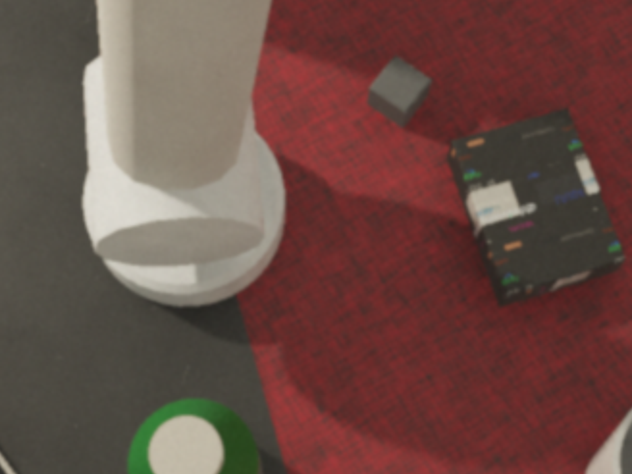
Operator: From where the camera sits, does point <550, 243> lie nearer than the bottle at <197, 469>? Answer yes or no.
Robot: No
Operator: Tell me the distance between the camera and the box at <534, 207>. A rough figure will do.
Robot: 66 cm
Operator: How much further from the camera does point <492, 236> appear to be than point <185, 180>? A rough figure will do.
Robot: 11 cm
